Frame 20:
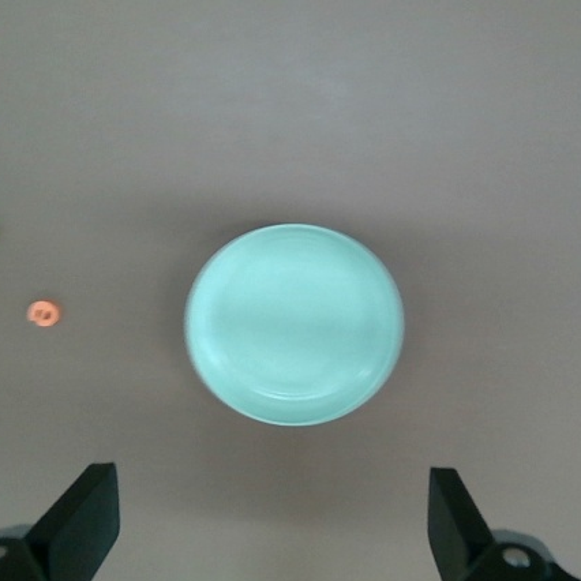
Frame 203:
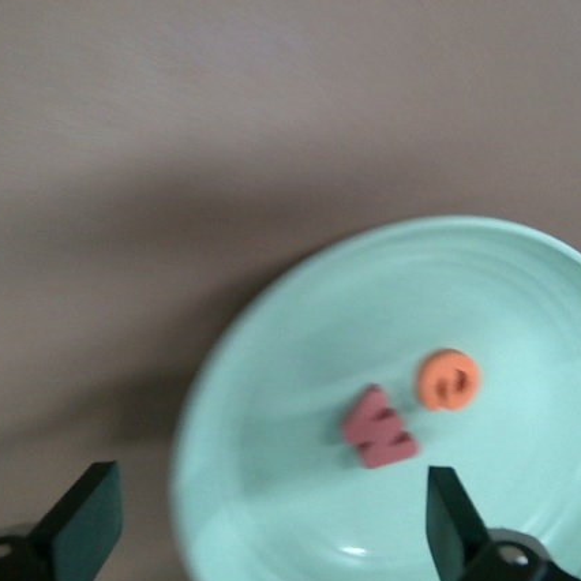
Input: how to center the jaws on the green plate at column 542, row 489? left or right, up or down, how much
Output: right by 4.6 inches, down by 1.6 inches
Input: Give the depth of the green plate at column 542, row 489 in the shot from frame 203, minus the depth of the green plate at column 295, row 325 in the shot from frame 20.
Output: -10.7 inches
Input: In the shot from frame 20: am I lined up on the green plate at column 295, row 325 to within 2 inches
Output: yes
